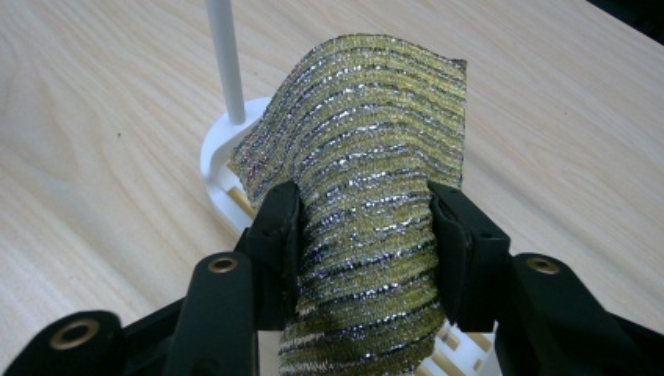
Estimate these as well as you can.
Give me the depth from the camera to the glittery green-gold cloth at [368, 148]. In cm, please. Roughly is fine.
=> approx. 9 cm
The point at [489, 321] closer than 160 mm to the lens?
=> yes
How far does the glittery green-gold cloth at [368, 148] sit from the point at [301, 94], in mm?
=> approx. 29 mm
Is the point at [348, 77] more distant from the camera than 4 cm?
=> yes
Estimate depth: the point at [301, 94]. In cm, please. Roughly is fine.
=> approx. 10 cm
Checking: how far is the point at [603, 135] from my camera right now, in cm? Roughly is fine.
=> approx. 21 cm
